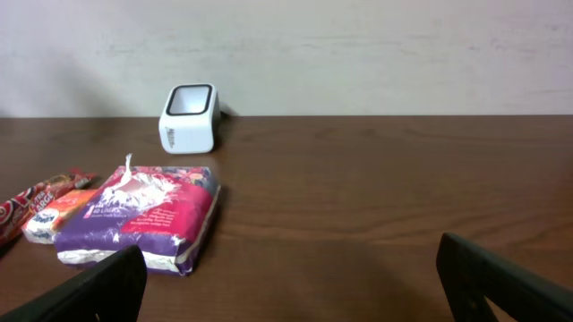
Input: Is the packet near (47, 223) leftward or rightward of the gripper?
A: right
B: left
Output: B
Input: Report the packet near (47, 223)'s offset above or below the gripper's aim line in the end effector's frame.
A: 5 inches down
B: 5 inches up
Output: A
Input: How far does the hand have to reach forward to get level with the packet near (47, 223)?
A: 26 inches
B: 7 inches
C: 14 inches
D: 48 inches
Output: B
